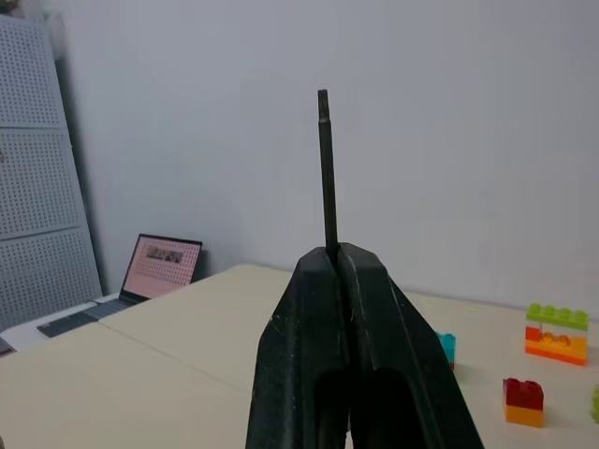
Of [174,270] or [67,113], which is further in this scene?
[67,113]

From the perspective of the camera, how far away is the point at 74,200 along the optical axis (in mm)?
1215

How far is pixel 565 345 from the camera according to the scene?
440 millimetres

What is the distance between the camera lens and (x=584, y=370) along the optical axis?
0.421 m

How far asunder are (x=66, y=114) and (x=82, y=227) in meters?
0.382

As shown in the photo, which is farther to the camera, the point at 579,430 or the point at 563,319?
the point at 563,319

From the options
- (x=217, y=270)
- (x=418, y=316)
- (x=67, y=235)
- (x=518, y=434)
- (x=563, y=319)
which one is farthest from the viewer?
(x=67, y=235)

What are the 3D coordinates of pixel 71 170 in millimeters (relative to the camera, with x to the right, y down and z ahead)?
(-741, -187, 1206)

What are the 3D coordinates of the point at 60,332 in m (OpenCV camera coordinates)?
(-0.552, 0.248, 0.855)

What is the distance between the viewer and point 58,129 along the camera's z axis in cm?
117.2

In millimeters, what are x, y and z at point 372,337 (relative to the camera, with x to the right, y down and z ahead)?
(13, 19, 63)

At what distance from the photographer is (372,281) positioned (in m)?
0.075

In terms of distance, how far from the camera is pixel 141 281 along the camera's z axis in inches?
39.85

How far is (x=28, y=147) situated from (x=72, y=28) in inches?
15.04

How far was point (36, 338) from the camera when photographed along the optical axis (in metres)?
0.841

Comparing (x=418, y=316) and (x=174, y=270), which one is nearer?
(x=418, y=316)

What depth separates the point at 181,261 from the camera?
0.962m

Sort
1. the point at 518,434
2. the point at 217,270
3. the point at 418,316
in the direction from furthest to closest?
the point at 217,270, the point at 518,434, the point at 418,316

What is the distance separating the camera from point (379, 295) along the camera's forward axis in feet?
0.234

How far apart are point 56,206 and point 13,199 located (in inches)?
4.55

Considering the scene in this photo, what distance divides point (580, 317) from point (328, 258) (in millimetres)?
481

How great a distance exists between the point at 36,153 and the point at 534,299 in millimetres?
1342

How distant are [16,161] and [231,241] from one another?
0.740 m
